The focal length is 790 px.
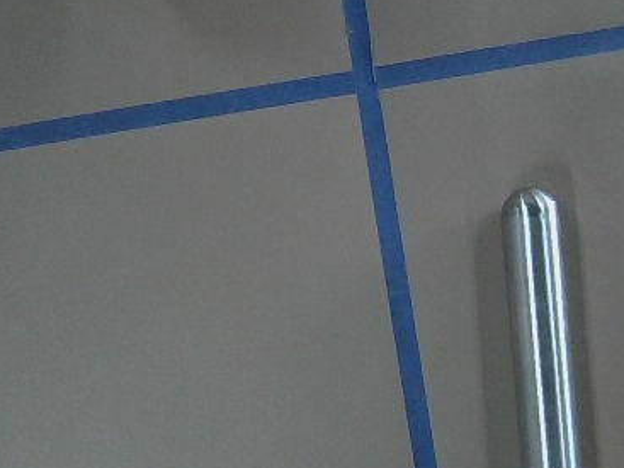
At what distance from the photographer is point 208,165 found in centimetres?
34.8

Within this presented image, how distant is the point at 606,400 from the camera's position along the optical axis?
0.342 m

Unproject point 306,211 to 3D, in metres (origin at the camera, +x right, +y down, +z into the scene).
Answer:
(-0.002, -0.010, 0.347)

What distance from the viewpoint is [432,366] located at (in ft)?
1.133

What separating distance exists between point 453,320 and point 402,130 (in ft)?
0.283

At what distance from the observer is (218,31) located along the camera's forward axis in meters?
0.347

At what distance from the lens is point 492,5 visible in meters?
0.342

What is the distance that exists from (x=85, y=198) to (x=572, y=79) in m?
0.217

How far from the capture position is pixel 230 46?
347 millimetres

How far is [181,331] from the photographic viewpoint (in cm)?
35.0

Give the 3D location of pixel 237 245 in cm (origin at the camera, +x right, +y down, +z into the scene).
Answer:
(-3.3, 0.5, 34.8)

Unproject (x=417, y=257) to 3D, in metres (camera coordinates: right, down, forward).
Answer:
(0.046, 0.010, 0.345)

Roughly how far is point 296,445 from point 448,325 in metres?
0.086

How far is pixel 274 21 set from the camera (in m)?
0.346

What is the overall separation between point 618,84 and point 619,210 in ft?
0.177

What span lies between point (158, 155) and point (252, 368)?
0.102 metres

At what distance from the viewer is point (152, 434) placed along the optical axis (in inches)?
13.81

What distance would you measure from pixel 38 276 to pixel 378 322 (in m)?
0.151
